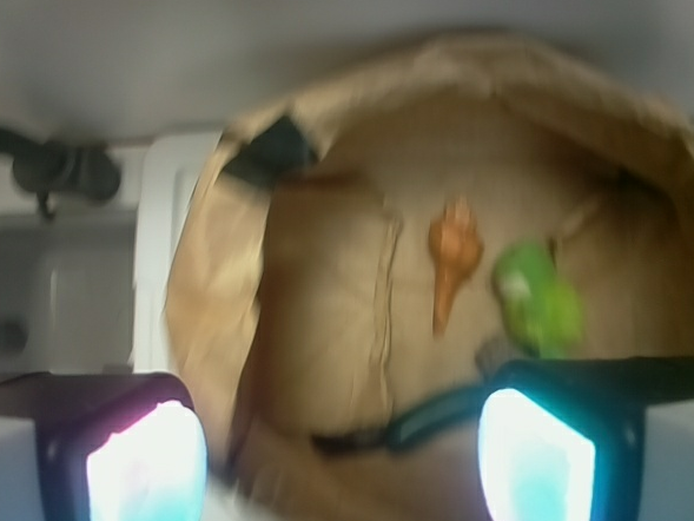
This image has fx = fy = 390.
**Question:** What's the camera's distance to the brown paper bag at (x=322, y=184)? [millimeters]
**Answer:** 229 millimeters

